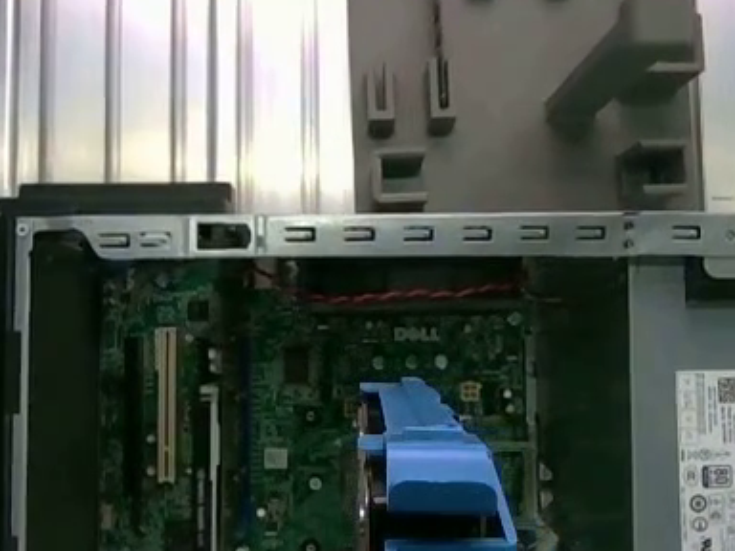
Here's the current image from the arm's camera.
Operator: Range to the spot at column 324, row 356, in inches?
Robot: The spot at column 324, row 356 sits about 17.2 inches away.
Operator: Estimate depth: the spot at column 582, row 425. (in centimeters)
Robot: The depth is 35.7 centimeters.
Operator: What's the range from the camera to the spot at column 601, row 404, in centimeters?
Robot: 33.3 centimeters or so.
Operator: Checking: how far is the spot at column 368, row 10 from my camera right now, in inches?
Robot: Somewhere near 18.3 inches.
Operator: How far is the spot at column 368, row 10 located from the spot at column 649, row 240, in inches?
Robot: It's about 10.0 inches.
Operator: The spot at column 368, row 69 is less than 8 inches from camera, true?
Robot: No
